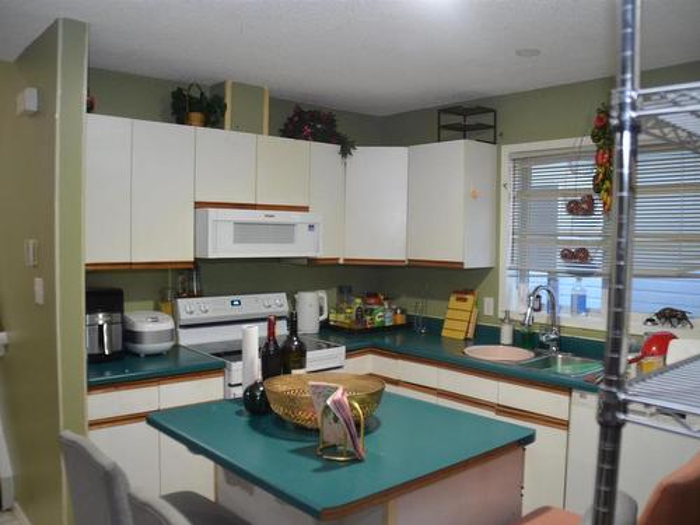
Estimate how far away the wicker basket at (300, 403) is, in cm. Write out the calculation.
Edges: (267, 398), (384, 389)
Physical span: about 36.6 cm
Span in the image = sqrt((384 - 267)^2 + (398 - 389)^2) = 117 px
Focal length: about 630 px
Depth = focal length * physical span / span in the image = 630 * 36.6 / 117 = 197.1 cm
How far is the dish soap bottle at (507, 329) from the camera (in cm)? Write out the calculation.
Edges: (508, 310), (505, 345)
Physical span: about 21.4 cm
Span in the image = sqrt((508 - 505)^2 + (345 - 310)^2) = 35 px
Depth = focal length * physical span / span in the image = 630 * 21.4 / 35 = 385.2 cm
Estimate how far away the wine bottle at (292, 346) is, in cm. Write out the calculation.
Edges: (293, 311), (293, 371)
Physical span: about 23.5 cm
Span in the image = 371 - 311 = 60 px
Depth = focal length * physical span / span in the image = 630 * 23.5 / 60 = 246.8 cm
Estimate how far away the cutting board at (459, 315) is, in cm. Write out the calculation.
Edges: (466, 291), (456, 340)
Physical span: about 32.6 cm
Span in the image = sqrt((466 - 456)^2 + (340 - 291)^2) = 50 px
Depth = focal length * physical span / span in the image = 630 * 32.6 / 50 = 410.8 cm
